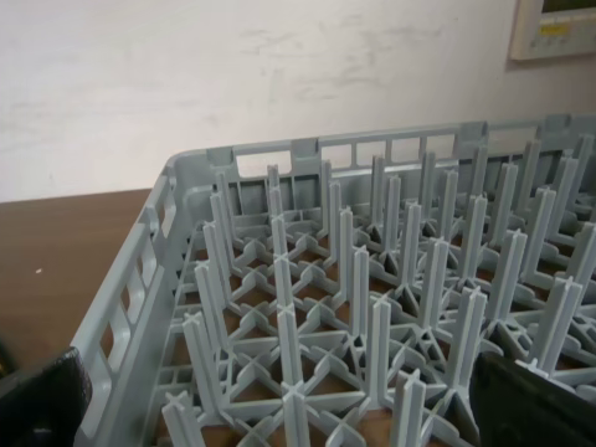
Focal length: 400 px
[request] How far back from the lens is the spot at [314, 168]?
[a] 18.7 inches
[b] 85.6 inches
[c] 8.8 inches
[d] 40.0 inches
[reply] a
[request] How far back from the lens is the spot at [9, 36]?
[a] 44.1 inches
[b] 20.0 inches
[c] 29.7 inches
[reply] b
[request] How far back from the lens is the spot at [373, 219]?
[a] 34.3 inches
[b] 18.0 inches
[c] 9.4 inches
[d] 4.9 inches
[reply] b
[request] How far back from the lens is the spot at [325, 417]?
[a] 21.5 inches
[b] 47.3 inches
[c] 9.8 inches
[reply] c
[request] How far back from the lens is the spot at [522, 207]?
[a] 25.5 inches
[b] 12.1 inches
[c] 17.5 inches
[d] 37.1 inches
[reply] c
[request] How far back from the lens is the spot at [260, 145]?
[a] 18.4 inches
[b] 4.7 inches
[c] 9.3 inches
[reply] a
[request] What's the range from the camera to the spot at [320, 132]?
[a] 11.1 inches
[b] 24.1 inches
[reply] b
